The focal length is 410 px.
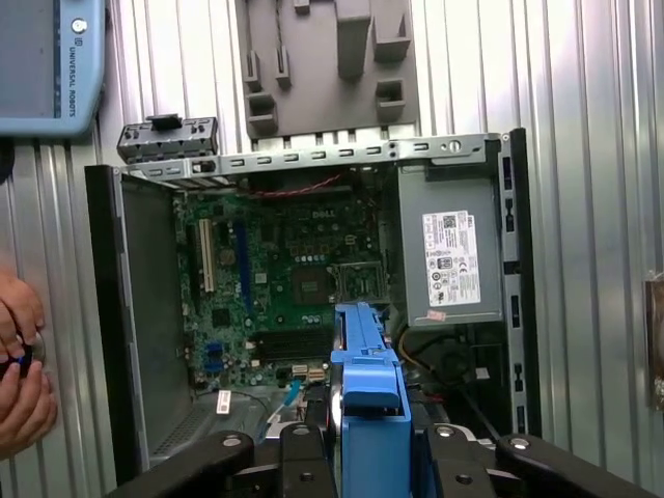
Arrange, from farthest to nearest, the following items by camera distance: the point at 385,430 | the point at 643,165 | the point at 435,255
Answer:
the point at 643,165
the point at 435,255
the point at 385,430

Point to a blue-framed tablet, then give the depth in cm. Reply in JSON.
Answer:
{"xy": [52, 63], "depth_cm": 47.5}

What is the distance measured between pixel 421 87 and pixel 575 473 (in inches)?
18.71

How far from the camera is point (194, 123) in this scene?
1.243ft

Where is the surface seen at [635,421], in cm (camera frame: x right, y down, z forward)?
(37.2, 20.6, 49.7)

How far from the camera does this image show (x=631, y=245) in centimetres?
49.0

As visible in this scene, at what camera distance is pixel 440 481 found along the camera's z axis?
89mm

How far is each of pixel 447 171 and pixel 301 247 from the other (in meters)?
0.207

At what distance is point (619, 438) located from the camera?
49.9 cm

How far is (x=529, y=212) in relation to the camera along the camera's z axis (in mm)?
325

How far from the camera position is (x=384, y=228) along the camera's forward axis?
484mm

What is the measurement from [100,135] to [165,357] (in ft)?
0.960

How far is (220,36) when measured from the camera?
0.499m

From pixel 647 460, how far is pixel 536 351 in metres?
0.329

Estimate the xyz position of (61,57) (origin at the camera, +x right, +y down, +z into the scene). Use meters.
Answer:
(-0.315, -0.229, 0.473)

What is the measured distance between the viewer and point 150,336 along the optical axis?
39.1 cm

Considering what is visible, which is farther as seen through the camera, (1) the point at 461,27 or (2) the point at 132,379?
(1) the point at 461,27
